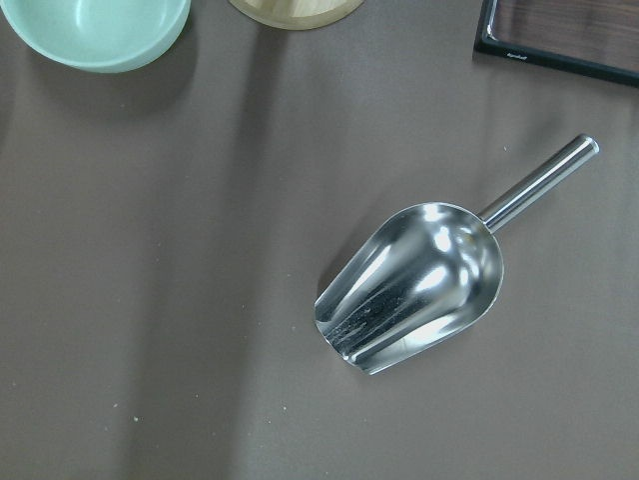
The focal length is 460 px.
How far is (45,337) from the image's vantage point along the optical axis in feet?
1.195

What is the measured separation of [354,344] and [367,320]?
2.2 centimetres

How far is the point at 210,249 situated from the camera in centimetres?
36.8

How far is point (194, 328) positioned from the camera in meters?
0.367

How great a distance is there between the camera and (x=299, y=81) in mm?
373

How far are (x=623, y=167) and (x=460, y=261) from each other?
165 millimetres

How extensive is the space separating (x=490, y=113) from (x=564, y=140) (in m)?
0.064

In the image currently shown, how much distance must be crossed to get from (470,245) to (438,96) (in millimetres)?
126

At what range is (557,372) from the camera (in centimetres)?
37.0

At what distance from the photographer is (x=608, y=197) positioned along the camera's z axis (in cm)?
37.4

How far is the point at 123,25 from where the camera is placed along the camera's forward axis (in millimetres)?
360

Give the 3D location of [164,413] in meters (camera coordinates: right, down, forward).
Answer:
(-0.124, 0.138, 0.365)

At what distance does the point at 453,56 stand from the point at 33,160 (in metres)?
0.348

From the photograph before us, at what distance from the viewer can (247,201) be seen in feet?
1.213

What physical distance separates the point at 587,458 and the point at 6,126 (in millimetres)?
536

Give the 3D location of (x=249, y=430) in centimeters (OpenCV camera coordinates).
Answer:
(-5.7, 15.2, 36.5)

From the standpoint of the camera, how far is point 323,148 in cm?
37.2

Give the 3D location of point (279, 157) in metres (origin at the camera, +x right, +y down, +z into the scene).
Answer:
(-0.034, -0.065, 0.371)
